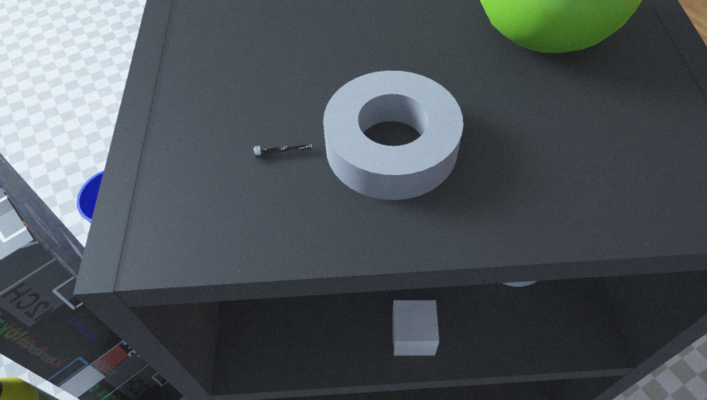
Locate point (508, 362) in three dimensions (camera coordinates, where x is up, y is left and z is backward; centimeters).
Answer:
(-11.0, -10.5, -37.0)

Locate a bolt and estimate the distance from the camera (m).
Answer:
[283,149], 0.261 m

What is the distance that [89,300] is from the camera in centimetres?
23.1

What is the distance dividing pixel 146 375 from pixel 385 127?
1.080 feet

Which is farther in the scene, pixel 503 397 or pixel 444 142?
pixel 503 397

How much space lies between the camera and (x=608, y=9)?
0.250 m

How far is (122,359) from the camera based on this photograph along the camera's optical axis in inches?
16.70

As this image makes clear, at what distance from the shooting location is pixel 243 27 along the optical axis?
1.044 ft

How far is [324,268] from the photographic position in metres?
0.229

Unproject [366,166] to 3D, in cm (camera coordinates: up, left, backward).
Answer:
(1.5, -0.6, -23.5)

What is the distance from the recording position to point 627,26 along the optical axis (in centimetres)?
31.0

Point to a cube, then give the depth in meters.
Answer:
(415, 328), 0.356 meters

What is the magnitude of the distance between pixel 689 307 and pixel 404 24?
224 mm

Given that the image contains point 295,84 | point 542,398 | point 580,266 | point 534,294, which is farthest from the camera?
point 542,398

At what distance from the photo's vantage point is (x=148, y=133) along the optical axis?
27.4cm

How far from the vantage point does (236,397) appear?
369 mm

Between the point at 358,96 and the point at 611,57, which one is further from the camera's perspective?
the point at 611,57

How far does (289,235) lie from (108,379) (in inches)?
11.06

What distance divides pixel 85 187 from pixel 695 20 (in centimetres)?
68.7
